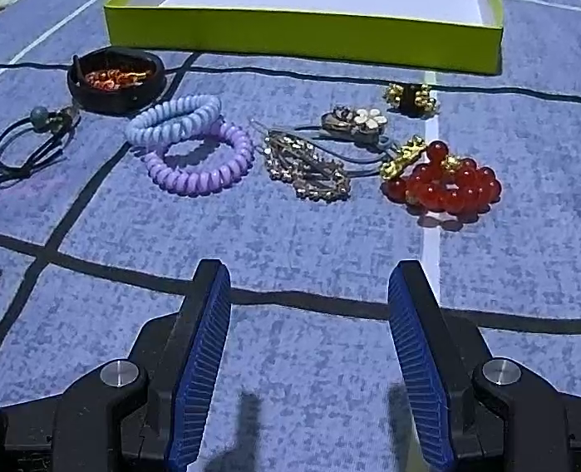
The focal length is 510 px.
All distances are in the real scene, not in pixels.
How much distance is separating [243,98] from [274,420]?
186mm

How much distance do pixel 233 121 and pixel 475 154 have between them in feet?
0.419

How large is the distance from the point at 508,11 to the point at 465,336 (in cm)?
36.5

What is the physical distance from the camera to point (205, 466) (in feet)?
0.473

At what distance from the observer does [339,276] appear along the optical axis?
0.193 m

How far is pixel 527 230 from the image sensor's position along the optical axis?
0.666 feet

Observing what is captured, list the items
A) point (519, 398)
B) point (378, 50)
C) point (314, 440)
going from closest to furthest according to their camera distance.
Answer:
point (519, 398) < point (314, 440) < point (378, 50)

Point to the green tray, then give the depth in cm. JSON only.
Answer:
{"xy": [301, 35], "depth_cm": 30.7}

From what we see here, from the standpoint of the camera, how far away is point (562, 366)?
0.158 metres

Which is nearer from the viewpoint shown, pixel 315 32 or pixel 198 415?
pixel 198 415

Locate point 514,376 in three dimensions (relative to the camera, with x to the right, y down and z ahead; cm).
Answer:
(3.7, 2.5, 7.8)

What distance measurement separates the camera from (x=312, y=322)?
180mm

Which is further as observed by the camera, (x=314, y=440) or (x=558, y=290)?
(x=558, y=290)

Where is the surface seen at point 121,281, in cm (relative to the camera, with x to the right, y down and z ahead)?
(-6.6, 1.9, 19.5)

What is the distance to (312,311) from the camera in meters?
0.183

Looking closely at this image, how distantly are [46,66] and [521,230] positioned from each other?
332 mm

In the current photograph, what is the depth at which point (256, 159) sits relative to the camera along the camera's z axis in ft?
0.816

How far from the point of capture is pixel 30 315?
18.2cm
